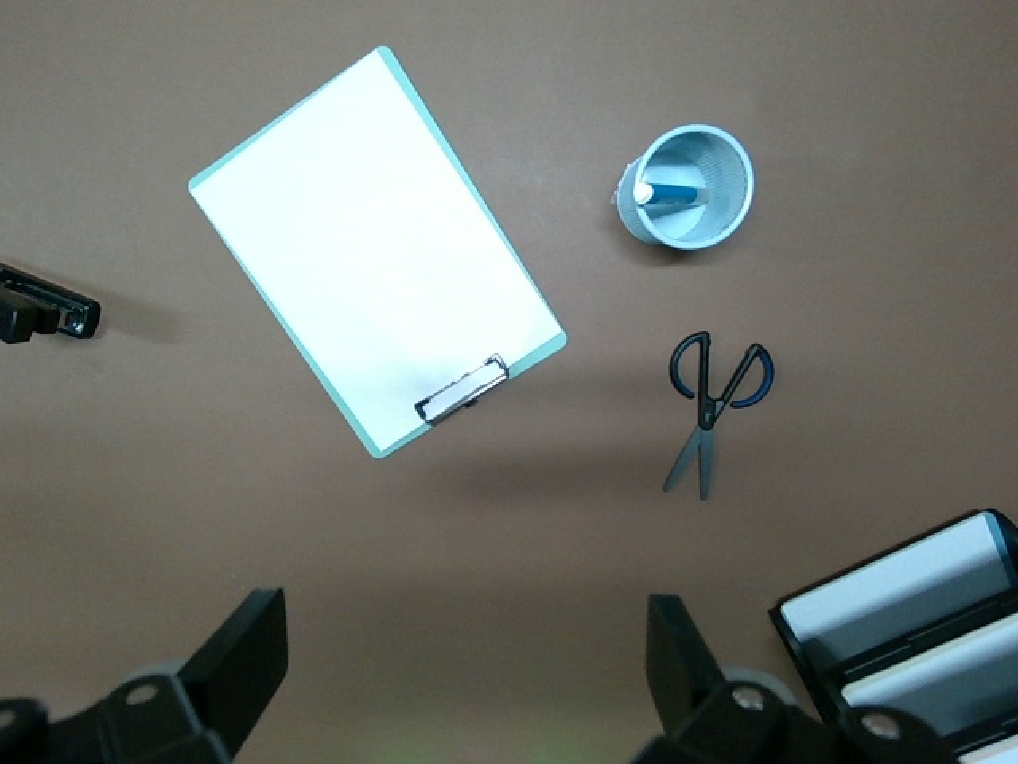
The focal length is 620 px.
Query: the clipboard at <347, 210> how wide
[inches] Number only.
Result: 8.7
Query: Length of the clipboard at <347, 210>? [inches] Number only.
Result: 12.2
